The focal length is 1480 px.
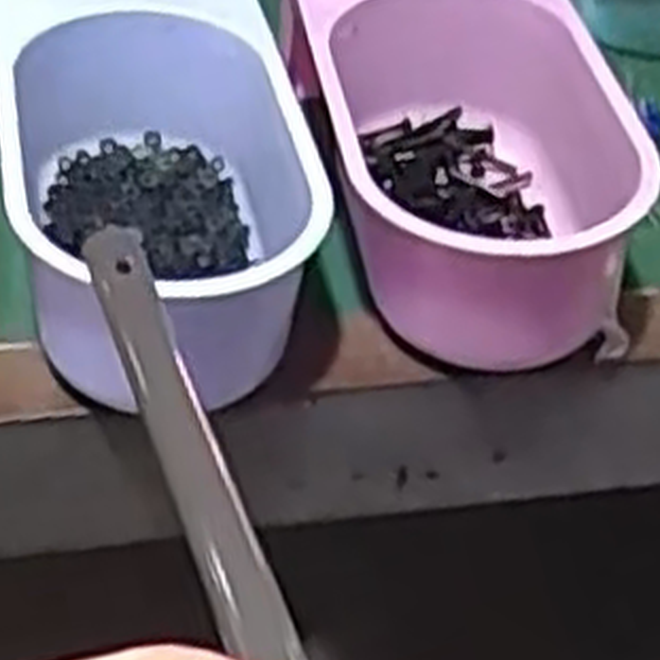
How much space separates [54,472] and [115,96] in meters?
0.191

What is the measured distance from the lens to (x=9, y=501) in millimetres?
672

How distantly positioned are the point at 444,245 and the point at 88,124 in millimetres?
208

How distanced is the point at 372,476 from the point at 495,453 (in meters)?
0.062

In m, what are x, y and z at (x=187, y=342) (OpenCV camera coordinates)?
(-0.057, 0.005, 0.598)

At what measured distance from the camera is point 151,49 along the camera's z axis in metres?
0.716

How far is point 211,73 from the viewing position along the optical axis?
2.359 feet

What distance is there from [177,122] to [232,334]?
0.582ft

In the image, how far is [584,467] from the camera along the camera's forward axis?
0.758m

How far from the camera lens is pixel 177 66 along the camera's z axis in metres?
0.719

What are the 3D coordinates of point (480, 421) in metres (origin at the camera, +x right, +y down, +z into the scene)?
(0.071, 0.042, 0.717)

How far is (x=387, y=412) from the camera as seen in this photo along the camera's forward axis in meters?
0.696

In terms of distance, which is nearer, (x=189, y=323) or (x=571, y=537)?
(x=189, y=323)

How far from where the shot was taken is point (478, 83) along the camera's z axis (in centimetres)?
80.5

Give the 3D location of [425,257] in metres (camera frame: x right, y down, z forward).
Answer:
(0.040, -0.031, 0.634)

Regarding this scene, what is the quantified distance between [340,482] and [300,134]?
17.3 cm

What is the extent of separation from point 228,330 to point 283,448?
11.7 centimetres

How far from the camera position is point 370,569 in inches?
32.96

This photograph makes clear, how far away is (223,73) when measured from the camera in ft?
2.357
